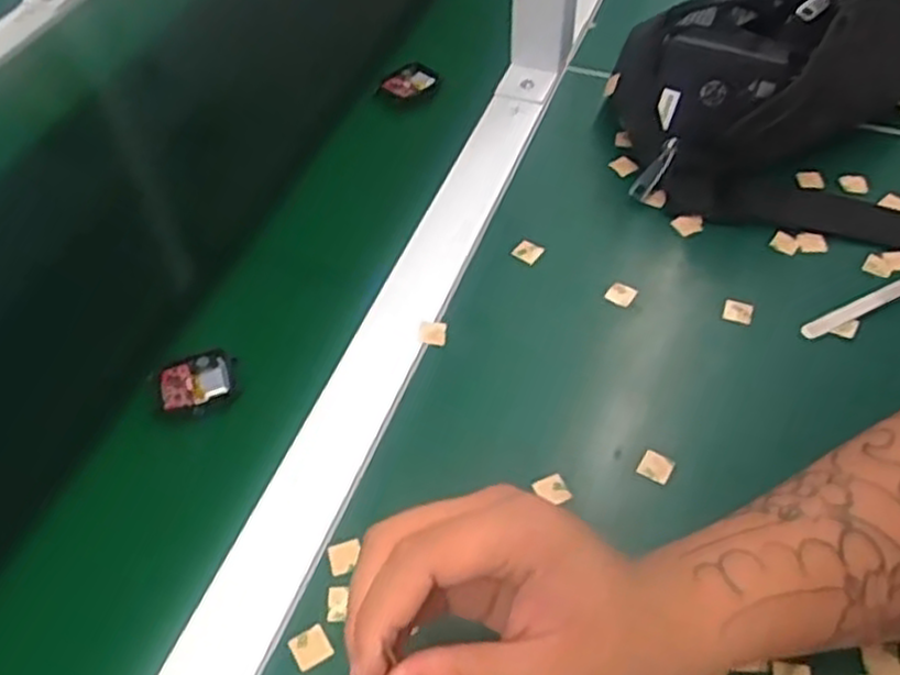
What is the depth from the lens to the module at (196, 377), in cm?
44.2
